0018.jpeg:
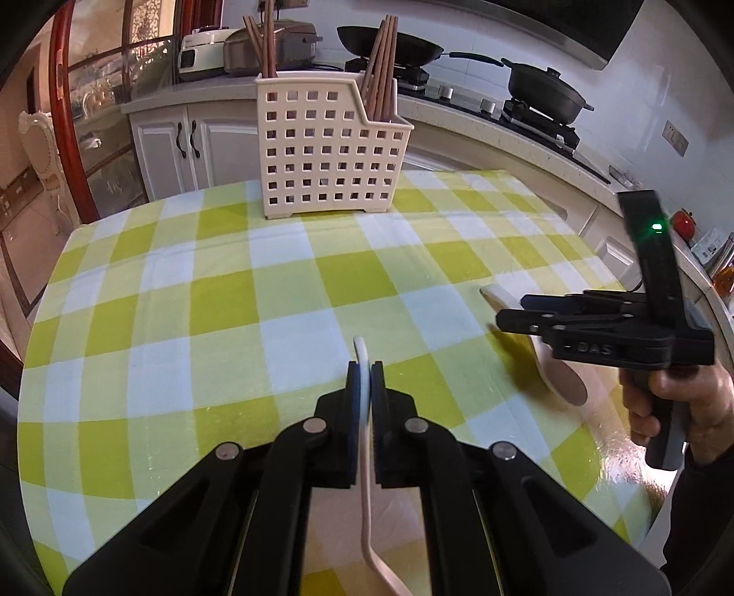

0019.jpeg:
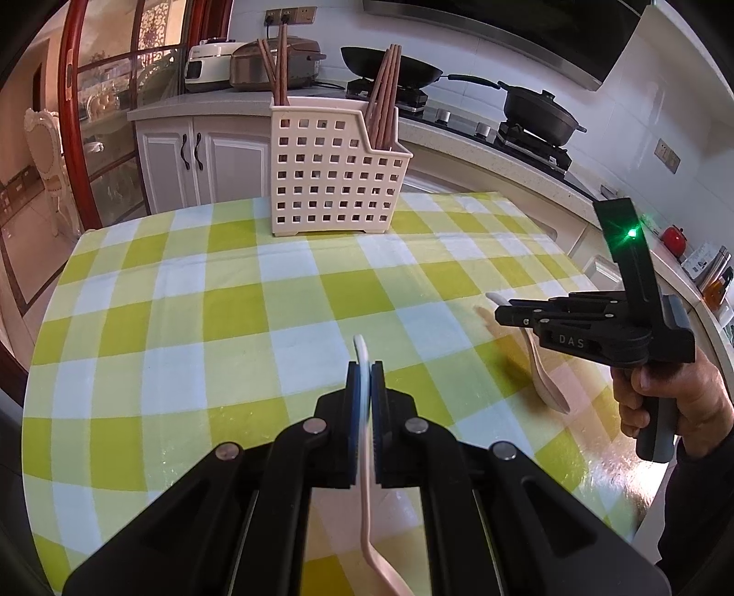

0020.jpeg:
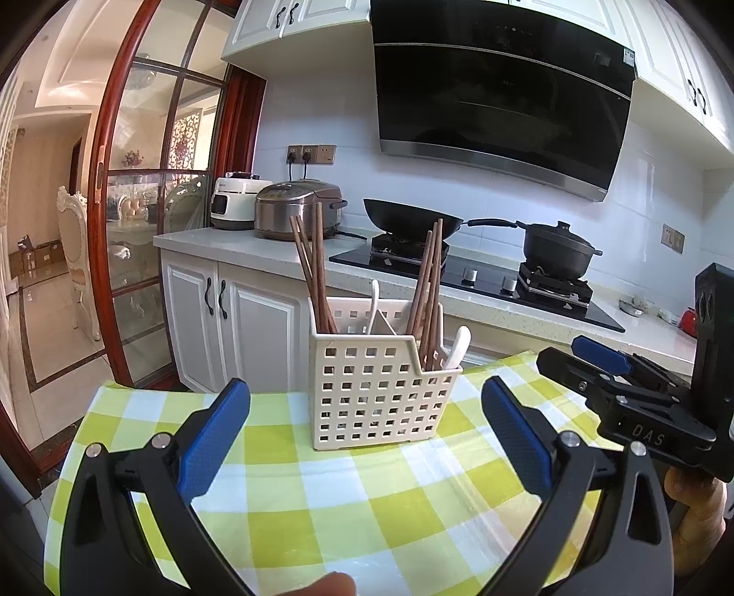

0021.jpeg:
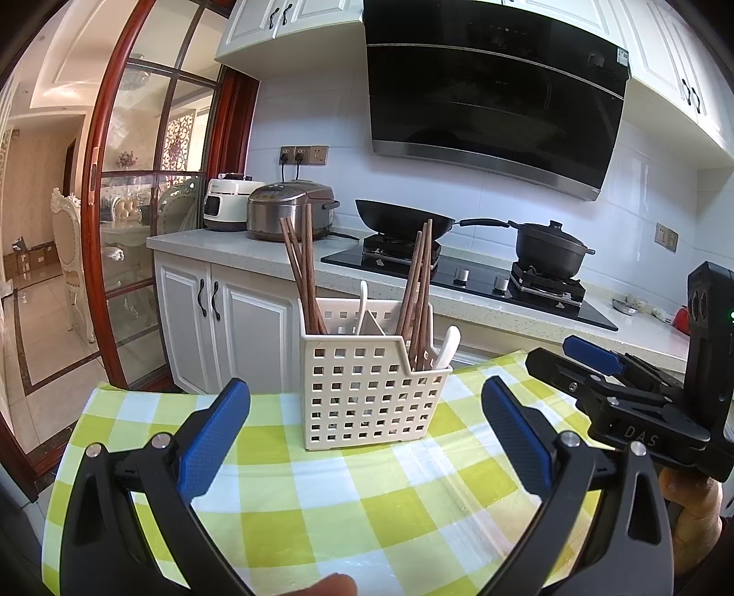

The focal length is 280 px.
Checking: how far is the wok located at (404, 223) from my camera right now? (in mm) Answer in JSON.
{"estimate_mm": 741}
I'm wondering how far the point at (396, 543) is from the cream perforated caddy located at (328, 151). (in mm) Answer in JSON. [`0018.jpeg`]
{"estimate_mm": 306}
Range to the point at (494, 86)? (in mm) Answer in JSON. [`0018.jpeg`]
{"estimate_mm": 744}
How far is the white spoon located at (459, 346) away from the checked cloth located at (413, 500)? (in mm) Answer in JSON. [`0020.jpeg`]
{"estimate_mm": 160}
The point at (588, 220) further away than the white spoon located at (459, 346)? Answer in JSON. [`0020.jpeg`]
{"estimate": true}
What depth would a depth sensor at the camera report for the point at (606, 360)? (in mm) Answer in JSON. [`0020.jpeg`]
{"estimate_mm": 167}
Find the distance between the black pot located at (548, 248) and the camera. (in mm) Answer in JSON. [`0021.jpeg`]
{"estimate_mm": 643}
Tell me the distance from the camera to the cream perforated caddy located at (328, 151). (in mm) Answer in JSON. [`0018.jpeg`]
{"estimate_mm": 236}
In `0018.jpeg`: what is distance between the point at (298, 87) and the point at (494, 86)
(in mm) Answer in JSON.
{"estimate_mm": 1003}
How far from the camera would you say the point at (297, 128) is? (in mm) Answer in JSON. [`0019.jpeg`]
{"estimate_mm": 215}
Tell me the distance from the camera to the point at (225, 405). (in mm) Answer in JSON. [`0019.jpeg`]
{"estimate_mm": 169}
